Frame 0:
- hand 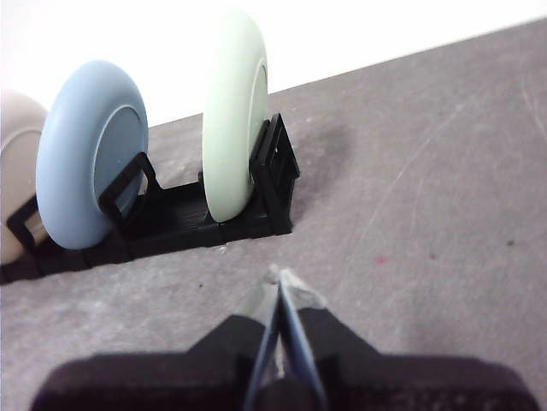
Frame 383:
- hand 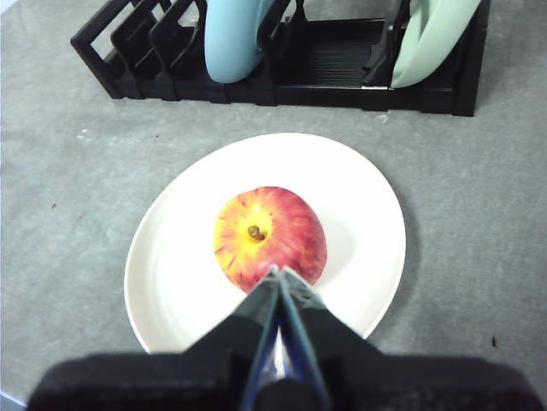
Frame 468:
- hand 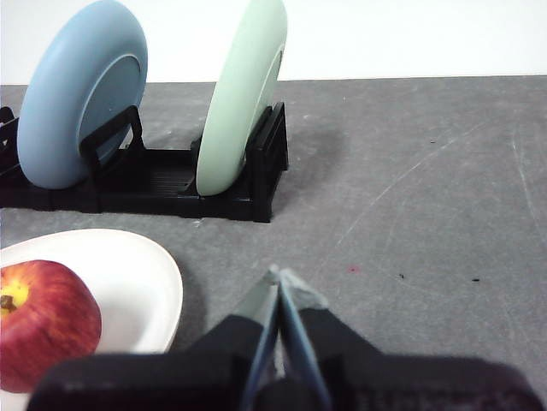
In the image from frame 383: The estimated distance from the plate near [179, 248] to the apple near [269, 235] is 11 centimetres.
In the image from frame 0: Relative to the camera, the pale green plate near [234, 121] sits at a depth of 29 centimetres.
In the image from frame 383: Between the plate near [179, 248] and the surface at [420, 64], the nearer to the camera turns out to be the surface at [420, 64].
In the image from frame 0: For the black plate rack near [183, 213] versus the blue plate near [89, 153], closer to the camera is the blue plate.
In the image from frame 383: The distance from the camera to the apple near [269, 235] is 22 centimetres.
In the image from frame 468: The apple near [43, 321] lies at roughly 20 centimetres from the camera.
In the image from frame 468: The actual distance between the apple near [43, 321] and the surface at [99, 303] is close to 9 centimetres.
